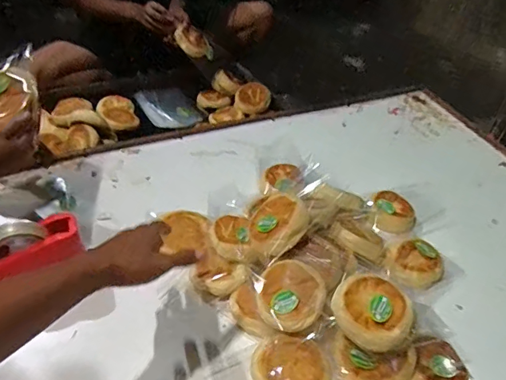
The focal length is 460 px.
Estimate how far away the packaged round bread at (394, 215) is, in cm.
88.5
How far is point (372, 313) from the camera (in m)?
0.585
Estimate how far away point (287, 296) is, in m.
0.631
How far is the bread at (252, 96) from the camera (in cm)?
136.6
